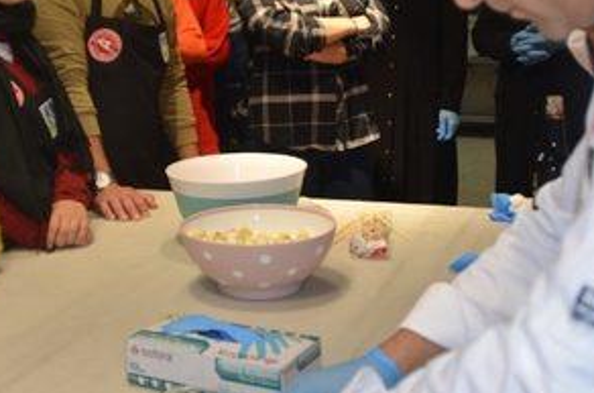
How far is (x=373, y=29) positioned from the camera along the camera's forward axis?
2870mm

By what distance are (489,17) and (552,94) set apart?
1.08 ft

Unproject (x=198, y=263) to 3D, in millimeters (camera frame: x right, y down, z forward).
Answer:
(-149, 101, 1492)

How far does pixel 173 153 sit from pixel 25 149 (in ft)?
2.76

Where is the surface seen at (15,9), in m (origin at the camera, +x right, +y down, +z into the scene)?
(-0.56, -0.37, 1.93)

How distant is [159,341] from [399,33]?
235 centimetres

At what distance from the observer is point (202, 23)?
2973mm

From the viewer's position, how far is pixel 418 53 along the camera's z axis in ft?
11.2

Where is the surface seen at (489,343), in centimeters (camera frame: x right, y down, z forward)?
(14, 11, 75)

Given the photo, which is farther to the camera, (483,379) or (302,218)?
(302,218)

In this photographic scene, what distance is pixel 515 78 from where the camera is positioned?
133 inches

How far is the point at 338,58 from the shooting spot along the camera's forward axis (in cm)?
288

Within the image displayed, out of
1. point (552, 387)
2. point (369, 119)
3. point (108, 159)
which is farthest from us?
point (369, 119)

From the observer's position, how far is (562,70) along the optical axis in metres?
3.27

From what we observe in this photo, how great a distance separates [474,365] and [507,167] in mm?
2791

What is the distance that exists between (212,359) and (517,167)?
245cm

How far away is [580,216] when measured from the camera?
716 mm

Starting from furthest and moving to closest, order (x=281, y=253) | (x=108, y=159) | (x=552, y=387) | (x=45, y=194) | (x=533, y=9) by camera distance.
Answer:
(x=108, y=159) > (x=45, y=194) > (x=281, y=253) > (x=533, y=9) > (x=552, y=387)

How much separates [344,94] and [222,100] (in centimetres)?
46

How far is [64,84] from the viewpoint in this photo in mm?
2264

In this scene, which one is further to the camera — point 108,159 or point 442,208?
point 108,159

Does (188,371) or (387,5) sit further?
(387,5)

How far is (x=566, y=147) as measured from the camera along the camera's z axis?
3.06 meters
